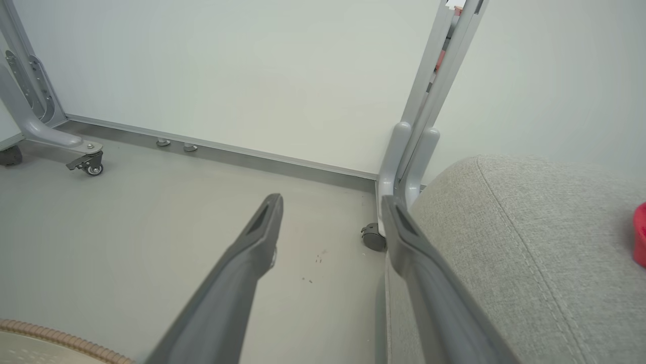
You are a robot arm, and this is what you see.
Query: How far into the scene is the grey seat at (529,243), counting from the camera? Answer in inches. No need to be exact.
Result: Roughly 7 in.
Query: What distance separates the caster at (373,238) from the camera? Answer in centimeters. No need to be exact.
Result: Roughly 54 cm.
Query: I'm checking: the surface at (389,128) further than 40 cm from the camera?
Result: Yes.
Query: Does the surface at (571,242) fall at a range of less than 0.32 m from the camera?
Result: Yes.
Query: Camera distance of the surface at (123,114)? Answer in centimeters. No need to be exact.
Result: Roughly 66 cm.
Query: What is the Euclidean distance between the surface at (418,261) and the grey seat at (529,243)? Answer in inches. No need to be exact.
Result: Roughly 7 in.
